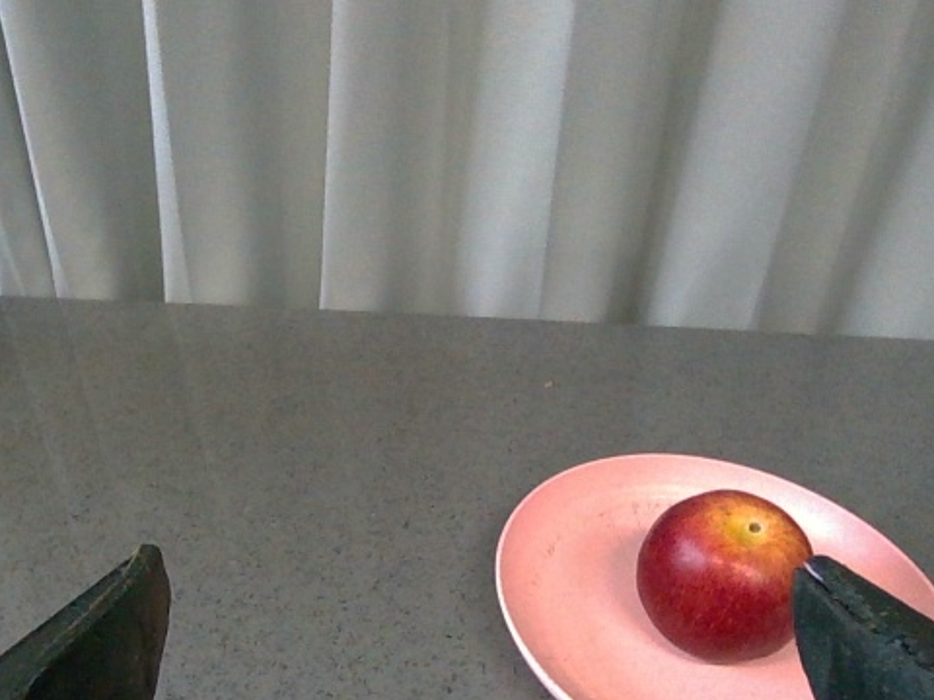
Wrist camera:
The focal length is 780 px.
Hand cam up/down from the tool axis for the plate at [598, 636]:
Down.
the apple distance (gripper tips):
28.7 centimeters.
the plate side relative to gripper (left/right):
Right.
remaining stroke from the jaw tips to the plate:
20.8 centimeters.
